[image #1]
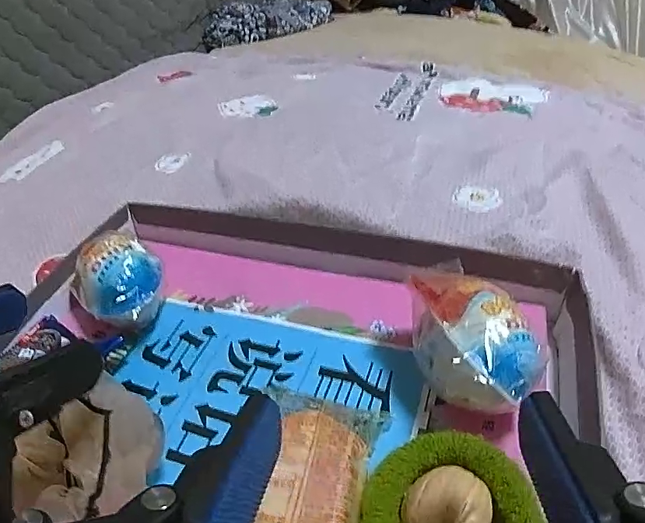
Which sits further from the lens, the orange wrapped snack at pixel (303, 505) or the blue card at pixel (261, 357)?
blue card
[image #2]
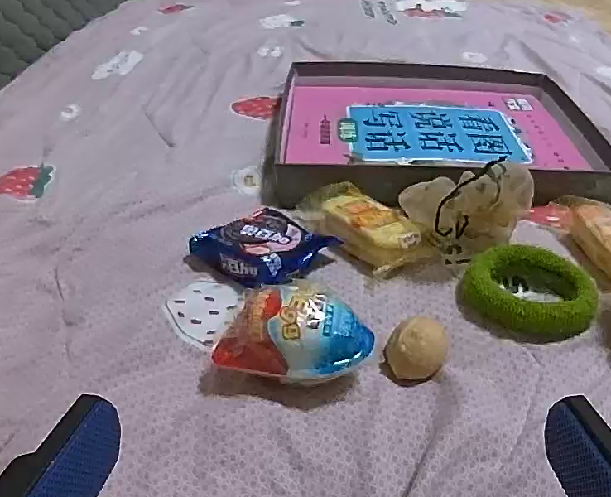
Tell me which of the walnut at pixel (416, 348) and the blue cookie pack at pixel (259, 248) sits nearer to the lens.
walnut
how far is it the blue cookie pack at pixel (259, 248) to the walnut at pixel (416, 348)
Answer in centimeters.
11
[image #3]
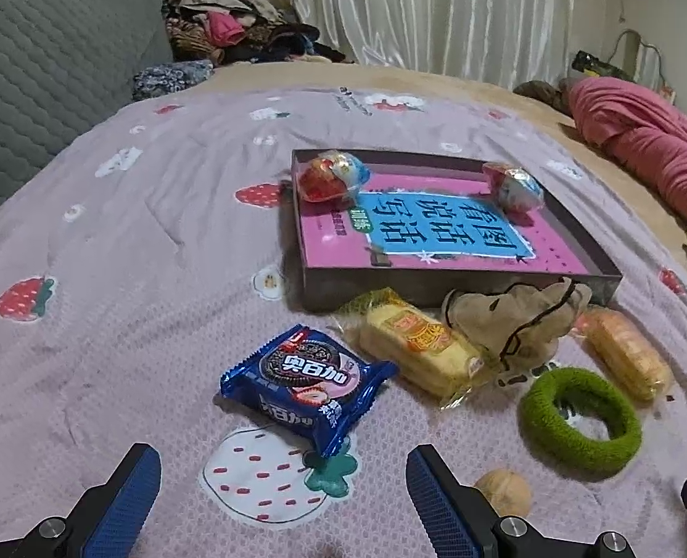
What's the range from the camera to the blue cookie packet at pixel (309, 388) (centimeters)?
18
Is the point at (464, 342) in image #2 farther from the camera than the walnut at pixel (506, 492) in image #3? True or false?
True
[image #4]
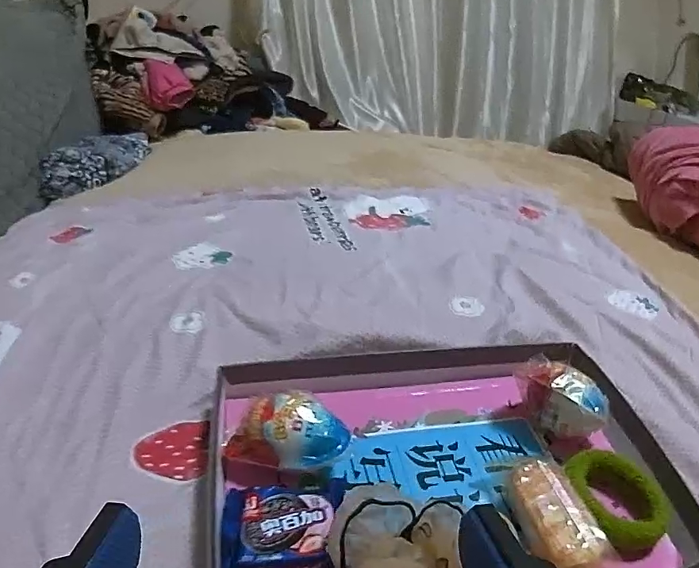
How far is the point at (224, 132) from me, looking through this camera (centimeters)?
161
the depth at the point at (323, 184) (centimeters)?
92
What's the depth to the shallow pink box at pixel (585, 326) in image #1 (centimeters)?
20
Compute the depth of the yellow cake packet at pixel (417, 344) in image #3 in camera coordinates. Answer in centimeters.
21
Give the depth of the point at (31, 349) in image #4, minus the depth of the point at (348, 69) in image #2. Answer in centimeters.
-17
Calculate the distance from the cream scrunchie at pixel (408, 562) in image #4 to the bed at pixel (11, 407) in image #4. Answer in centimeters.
33
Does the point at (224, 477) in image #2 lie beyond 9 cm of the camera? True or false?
True
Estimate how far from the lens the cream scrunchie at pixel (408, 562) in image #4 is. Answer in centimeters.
18
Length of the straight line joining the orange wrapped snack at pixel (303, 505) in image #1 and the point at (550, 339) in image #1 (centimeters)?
16
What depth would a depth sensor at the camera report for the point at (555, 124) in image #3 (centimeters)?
100
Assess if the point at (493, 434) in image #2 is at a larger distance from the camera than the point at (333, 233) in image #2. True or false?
False
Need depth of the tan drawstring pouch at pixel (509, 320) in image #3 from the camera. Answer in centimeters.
20
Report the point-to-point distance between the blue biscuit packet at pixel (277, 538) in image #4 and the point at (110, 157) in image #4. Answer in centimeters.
105
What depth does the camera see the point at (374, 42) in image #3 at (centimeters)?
213
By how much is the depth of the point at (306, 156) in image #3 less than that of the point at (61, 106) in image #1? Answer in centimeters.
18
